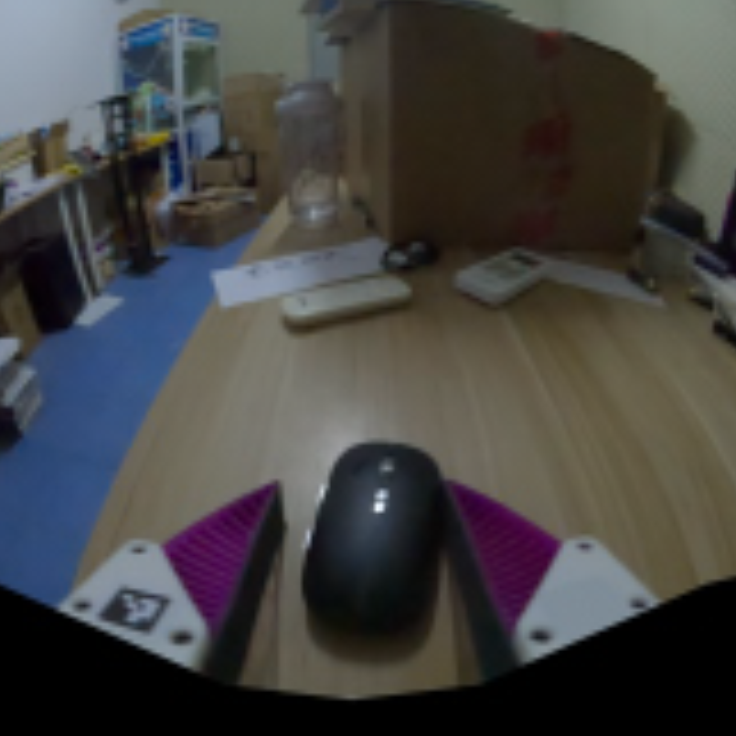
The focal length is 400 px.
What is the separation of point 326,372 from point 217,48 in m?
3.89

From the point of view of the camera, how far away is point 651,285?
0.41 m

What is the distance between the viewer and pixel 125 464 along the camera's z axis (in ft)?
0.69

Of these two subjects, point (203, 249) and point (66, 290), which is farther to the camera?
point (203, 249)

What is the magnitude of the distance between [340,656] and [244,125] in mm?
3309

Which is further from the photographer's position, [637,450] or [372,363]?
[372,363]

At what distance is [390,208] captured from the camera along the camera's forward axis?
0.44m

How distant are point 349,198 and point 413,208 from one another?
269 millimetres

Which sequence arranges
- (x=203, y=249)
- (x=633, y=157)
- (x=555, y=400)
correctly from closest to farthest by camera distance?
1. (x=555, y=400)
2. (x=633, y=157)
3. (x=203, y=249)

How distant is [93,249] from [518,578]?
2476 mm

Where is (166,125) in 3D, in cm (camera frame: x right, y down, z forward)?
(-157.4, -187.5, 241.4)

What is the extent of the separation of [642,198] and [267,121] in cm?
294.1

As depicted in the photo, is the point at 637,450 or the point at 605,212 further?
the point at 605,212

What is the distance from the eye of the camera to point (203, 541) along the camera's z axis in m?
0.12

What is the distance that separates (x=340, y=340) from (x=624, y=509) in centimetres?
24.2

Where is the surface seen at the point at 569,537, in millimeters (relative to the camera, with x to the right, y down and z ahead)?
(106, 91, 178)

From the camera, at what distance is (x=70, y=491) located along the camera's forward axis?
3.053 ft

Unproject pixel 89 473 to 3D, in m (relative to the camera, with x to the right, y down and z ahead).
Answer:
(-0.869, 0.352, 1.001)

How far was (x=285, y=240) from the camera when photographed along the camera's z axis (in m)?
0.50

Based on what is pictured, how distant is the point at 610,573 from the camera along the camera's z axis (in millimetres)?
87

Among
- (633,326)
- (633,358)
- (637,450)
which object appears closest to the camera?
(637,450)

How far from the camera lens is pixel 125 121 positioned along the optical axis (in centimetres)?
167.6

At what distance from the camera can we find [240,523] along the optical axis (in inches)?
5.22
